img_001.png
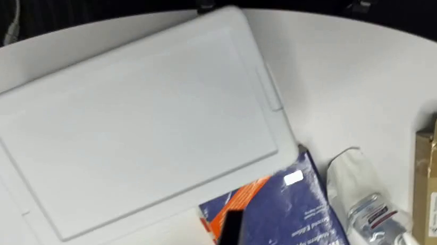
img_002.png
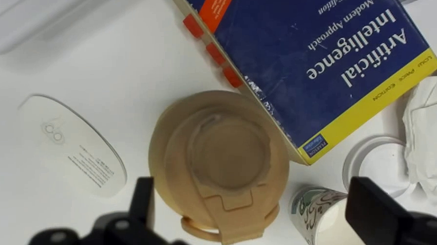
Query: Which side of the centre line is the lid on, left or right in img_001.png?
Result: left
